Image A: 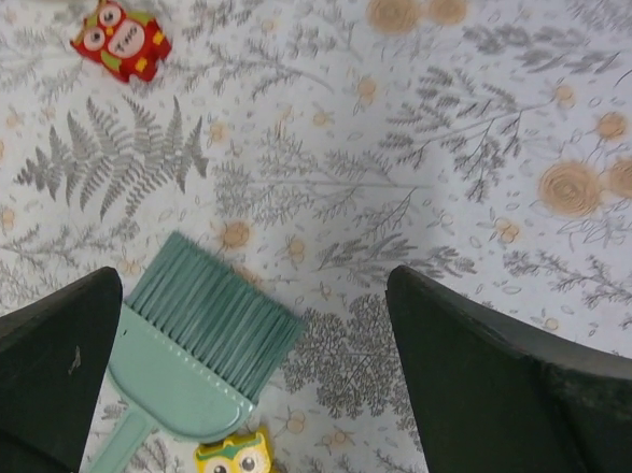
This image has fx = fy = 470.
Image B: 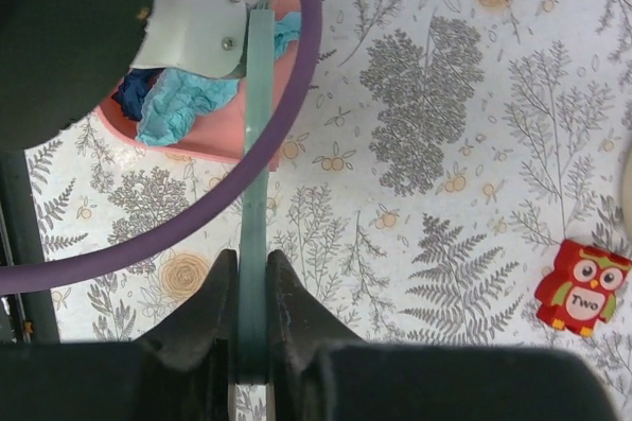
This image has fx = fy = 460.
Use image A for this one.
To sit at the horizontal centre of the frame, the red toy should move right.
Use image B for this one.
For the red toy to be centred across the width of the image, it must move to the left.
